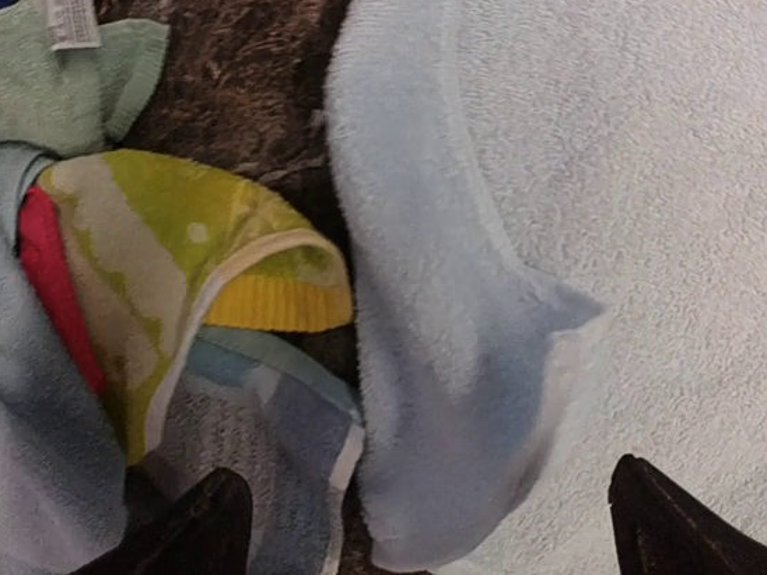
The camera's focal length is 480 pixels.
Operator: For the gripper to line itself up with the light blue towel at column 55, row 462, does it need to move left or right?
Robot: left
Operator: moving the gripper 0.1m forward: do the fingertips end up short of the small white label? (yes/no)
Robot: no
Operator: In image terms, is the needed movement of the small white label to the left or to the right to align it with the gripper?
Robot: right
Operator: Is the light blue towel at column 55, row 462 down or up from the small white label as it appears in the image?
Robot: down
